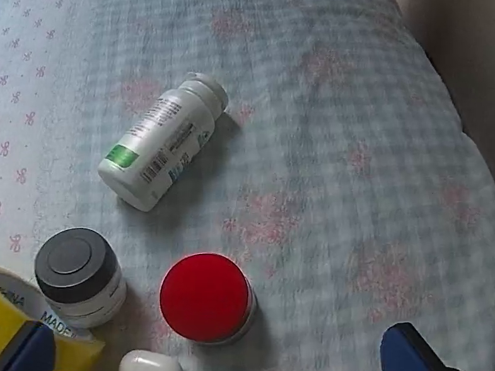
**If the small white bottle located at (x=152, y=154) were pushed directly away from the centre of the photo, which way would it move in the image, right or left?**
left

**Asked to hand over the right-hand one of the two as seen in the picture, which would you give, the black-lidded white jar located at (x=79, y=276) or the red-lidded round jar located at (x=205, y=296)?**
the red-lidded round jar

**Suppose the red-lidded round jar located at (x=205, y=296) was accidentally set down in the black-lidded white jar located at (x=79, y=276)'s spot. To return it, should it go right or left in this view?**
right

